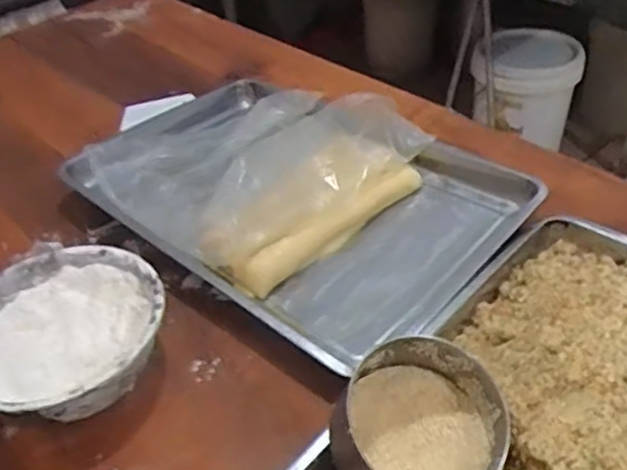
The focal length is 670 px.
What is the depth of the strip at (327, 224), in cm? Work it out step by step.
Endpoints: (241, 286), (418, 171)
True size ≈ 28.0 cm
Size in pixels = √((418 − 241)² + (286 − 171)²) = 211 px
Distance = focal length × true size ÷ size in pixels = 670 × 28.0 ÷ 211 = 88.9 cm
